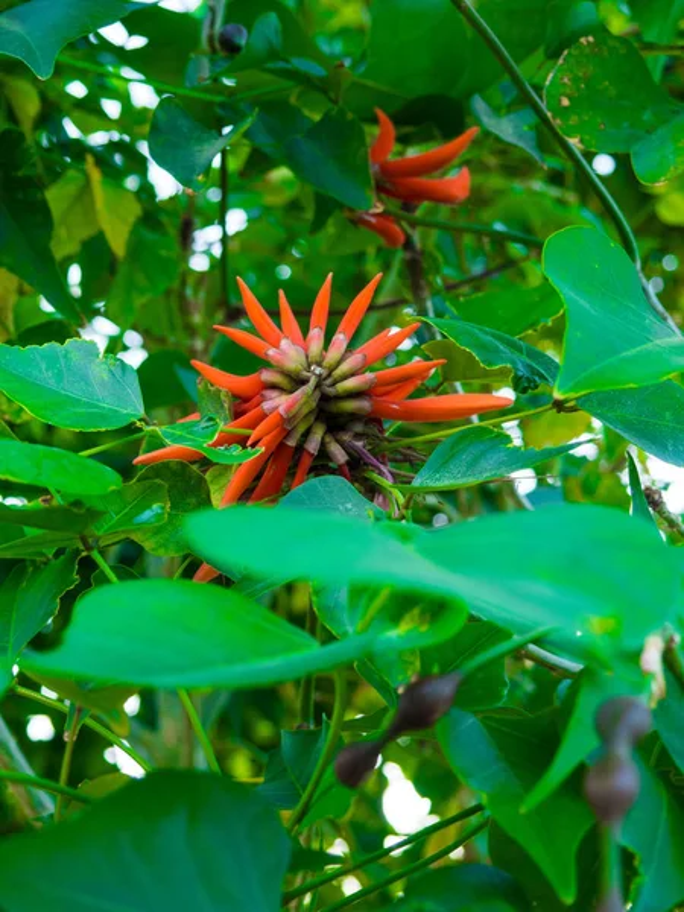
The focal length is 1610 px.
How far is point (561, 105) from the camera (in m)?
0.651
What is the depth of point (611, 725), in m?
0.372
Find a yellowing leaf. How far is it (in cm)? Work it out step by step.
Position in the image: (113, 209)
Edges: (90, 155), (125, 251)
Size in pixels = √((125 − 90)² + (251 − 155)²) = 102 px
Physical size ≈ 5.2 cm
Depth = focal length × physical size ÷ size in pixels = 1610 × 5.2 ÷ 102 = 82.1 cm
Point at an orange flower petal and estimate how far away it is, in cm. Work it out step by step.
Position in the image: (440, 406)
Edges: (371, 412), (511, 402)
Size in pixels = √((511 − 371)² + (412 − 402)²) = 140 px
Physical size ≈ 4.7 cm
Depth = focal length × physical size ÷ size in pixels = 1610 × 4.7 ÷ 140 = 54.0 cm
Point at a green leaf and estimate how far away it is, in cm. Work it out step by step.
Position in the image: (210, 640)
Edges: (25, 652), (462, 622)
Size in pixels = √((462 − 25)² + (652 − 622)²) = 438 px
Physical size ≈ 9.8 cm
Depth = focal length × physical size ÷ size in pixels = 1610 × 9.8 ÷ 438 = 36.0 cm
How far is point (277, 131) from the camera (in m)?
0.713
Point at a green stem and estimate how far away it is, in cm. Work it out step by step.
Position in the image: (379, 855)
Edges: (283, 899), (482, 806)
Size in pixels = √((482 − 283)² + (899 − 806)²) = 220 px
Physical size ≈ 6.2 cm
Depth = focal length × physical size ÷ size in pixels = 1610 × 6.2 ÷ 220 = 45.4 cm
